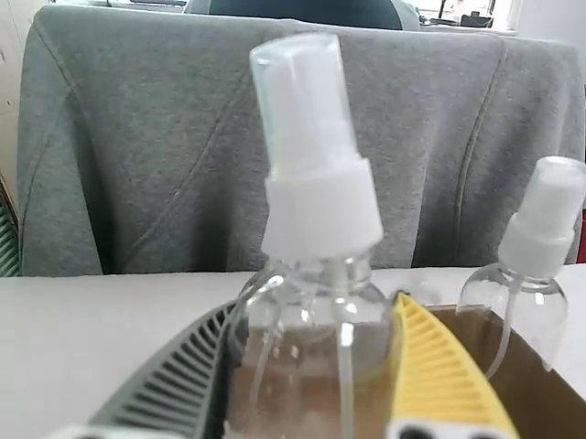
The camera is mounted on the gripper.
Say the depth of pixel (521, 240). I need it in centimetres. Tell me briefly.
The distance between the lens and pixel (521, 240) is 17cm.
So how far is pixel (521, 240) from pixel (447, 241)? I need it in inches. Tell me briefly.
Measured in 3D, the distance from pixel (521, 240) to pixel (447, 241) is 11in.
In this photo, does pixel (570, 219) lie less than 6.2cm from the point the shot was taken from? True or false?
False.
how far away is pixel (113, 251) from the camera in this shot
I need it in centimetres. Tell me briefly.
Measured from the camera, pixel (113, 251) is 42cm away.
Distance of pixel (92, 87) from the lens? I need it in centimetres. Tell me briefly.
From where the picture was taken, pixel (92, 87) is about 35cm away.
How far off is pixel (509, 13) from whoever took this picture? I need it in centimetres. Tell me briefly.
The z-distance from the camera to pixel (509, 13) is 215cm.
